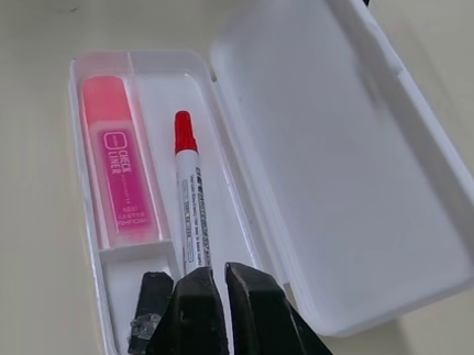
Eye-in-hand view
<question>The pink highlighter: how wide? No need to be exact. Reply in plain English.</question>
<answer>Something like 3cm.</answer>
<question>how far between the pink highlighter near (122,189) and the red marker near (190,192)
No need to be exact. Reply in plain English.</question>
<answer>Estimated: 4cm.</answer>
<question>depth of the pink highlighter
No need to be exact. Reply in plain English.</question>
<answer>Maybe 22cm.</answer>
